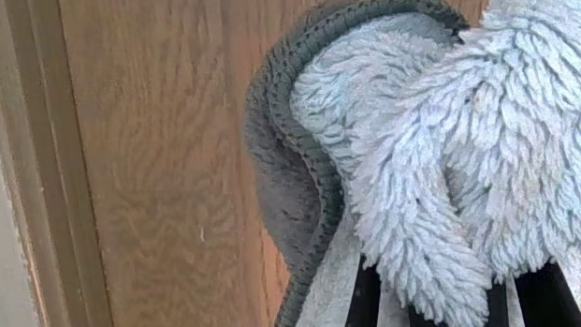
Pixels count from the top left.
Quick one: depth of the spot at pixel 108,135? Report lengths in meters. 0.487 meters
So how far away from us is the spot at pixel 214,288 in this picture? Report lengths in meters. 0.524 meters
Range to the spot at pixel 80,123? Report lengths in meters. 0.487 meters
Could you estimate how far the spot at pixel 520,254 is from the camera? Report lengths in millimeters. 96 millimeters
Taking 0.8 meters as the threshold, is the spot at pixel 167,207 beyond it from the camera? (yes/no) No
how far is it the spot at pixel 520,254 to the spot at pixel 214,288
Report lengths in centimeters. 44.9 centimeters
